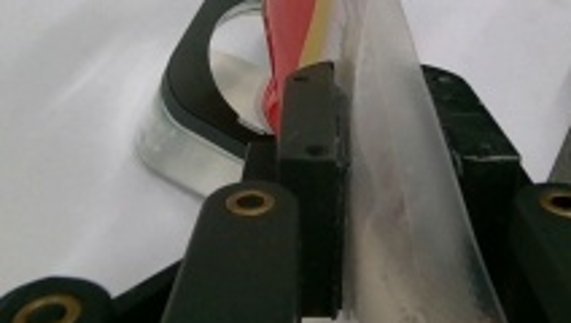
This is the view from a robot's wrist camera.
> which is deeper the surface at column 545, row 22 or the surface at column 208, row 286
surface at column 545, row 22
> What's the camera depth reading for the surface at column 152, row 135, in cm?
26.3
> Please tell me the depth of the surface at column 246, row 203 as seen from the camera. In cm, please.
8.1
